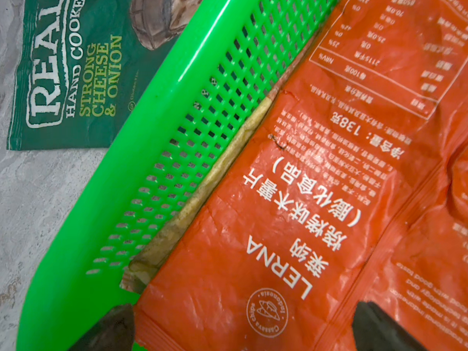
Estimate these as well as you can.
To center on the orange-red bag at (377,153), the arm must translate right.
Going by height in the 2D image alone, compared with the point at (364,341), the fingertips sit higher.
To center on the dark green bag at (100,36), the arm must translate left.
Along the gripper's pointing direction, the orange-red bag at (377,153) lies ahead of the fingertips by 71 millimeters.
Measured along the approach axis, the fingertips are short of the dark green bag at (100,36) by 209 millimeters.
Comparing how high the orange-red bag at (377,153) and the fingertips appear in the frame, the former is higher.
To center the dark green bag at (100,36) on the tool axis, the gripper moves 136 millimeters left and 80 millimeters up.
